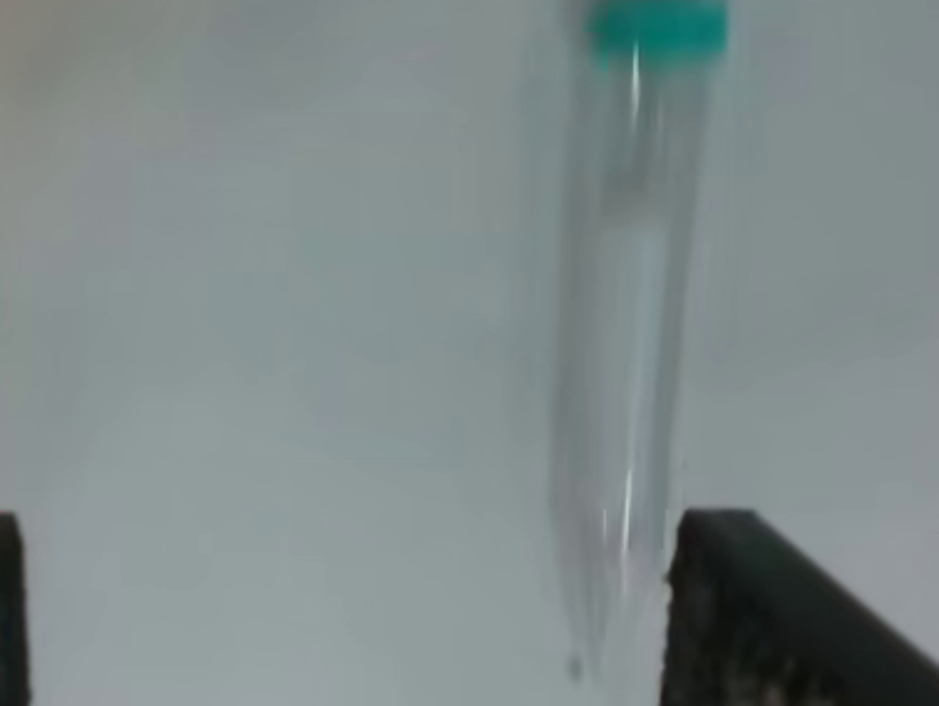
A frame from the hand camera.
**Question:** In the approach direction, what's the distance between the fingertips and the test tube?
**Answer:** 12.7 centimeters

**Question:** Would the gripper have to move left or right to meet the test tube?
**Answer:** Right

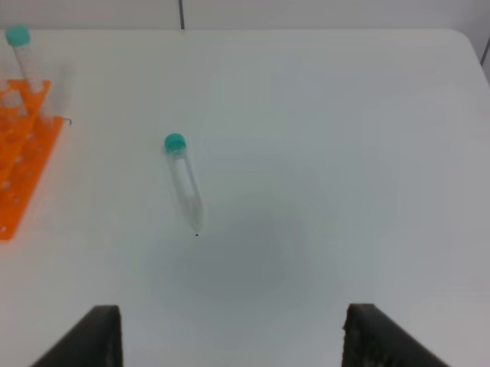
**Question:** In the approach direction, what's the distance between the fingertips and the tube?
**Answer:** 38.0 centimeters

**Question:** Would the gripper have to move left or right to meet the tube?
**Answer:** Left

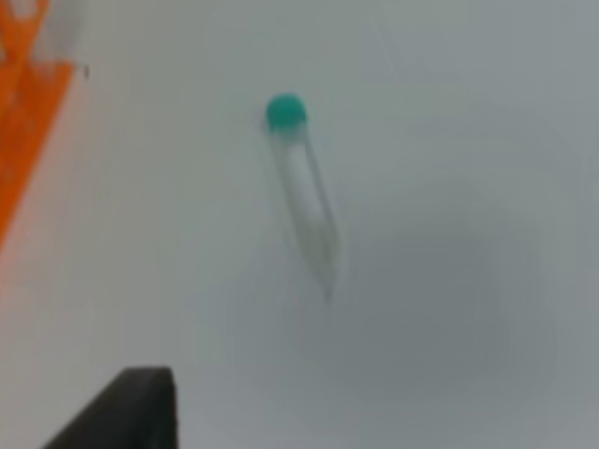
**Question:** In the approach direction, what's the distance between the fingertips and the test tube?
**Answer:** 38.3 centimeters

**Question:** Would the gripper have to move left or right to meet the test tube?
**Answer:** Left

